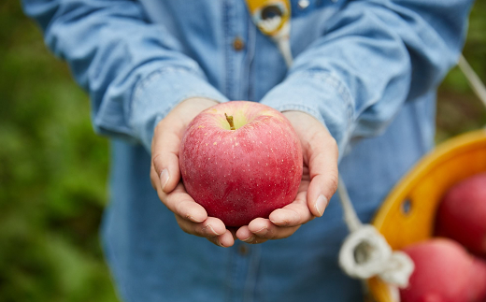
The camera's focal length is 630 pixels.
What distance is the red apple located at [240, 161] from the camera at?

44.1 centimeters

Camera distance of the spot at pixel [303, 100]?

48.4 centimeters

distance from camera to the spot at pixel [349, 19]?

53.7 centimeters

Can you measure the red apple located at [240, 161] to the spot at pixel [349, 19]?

18.0 centimeters

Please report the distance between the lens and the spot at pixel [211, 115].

46.0 centimeters

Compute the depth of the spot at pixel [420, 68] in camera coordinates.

55.6 centimeters

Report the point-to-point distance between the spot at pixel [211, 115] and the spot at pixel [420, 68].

21.0 centimeters

